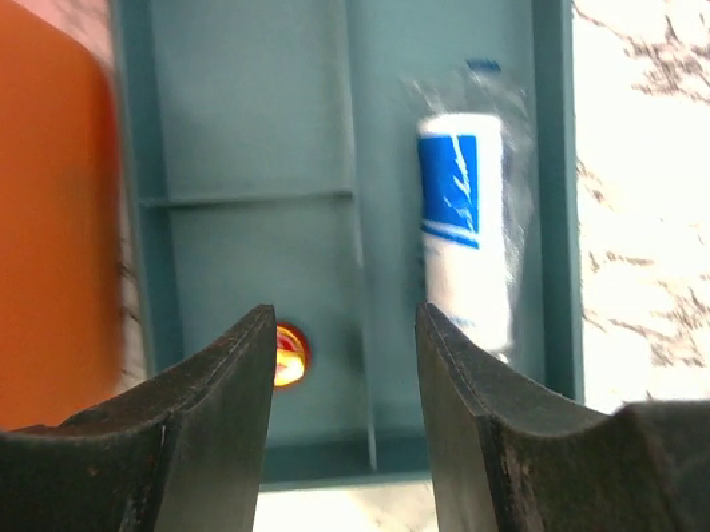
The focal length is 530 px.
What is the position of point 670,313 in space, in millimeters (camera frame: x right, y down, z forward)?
(132, 20, 215)

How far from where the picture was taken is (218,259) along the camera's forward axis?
0.21m

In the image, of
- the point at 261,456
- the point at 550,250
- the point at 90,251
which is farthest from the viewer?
the point at 550,250

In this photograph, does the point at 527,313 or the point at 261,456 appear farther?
the point at 527,313

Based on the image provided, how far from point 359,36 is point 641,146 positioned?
0.397 feet

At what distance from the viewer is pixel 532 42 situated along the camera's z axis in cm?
19.7

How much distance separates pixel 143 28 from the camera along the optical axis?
0.628 feet

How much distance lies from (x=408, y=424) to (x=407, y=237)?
0.08 m

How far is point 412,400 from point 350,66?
13.5cm

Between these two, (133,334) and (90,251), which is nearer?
(90,251)

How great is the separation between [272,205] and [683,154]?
0.17 metres

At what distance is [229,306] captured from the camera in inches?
8.29

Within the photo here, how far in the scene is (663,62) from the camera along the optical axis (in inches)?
7.96

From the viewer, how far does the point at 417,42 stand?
19.8cm

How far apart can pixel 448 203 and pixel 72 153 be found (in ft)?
0.40

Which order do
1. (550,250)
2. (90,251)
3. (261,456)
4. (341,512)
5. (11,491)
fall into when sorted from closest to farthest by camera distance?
(11,491)
(261,456)
(90,251)
(550,250)
(341,512)

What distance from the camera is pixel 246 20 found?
197 millimetres

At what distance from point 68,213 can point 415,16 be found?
0.462ft

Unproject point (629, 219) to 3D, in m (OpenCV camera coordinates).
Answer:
(0.112, -0.019, 0.210)

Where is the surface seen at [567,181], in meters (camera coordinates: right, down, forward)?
(0.074, -0.029, 0.179)

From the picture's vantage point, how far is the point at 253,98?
0.20m

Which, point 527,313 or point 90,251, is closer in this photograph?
point 90,251

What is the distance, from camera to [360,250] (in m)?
0.19
